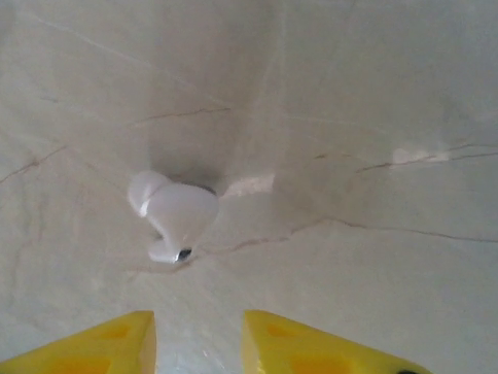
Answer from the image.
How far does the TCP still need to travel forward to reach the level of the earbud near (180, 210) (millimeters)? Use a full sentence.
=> Only counting the approach direction, the earbud near (180, 210) is forward of the fingertip plane by 18 millimeters.
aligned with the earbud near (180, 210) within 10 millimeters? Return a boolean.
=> false
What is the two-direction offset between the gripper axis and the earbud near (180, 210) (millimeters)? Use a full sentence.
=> The gripper should go 4 millimeters to the left and 21 millimeters up.
